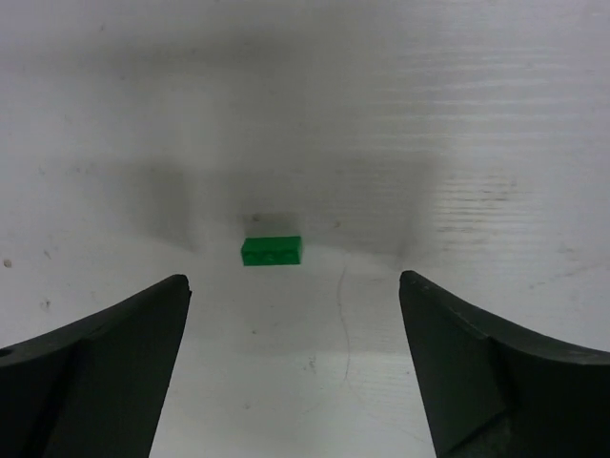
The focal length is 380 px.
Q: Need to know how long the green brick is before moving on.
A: Roughly 2.4cm.
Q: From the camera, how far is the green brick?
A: Roughly 15.0cm.
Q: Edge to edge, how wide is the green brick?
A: Roughly 1.1cm.
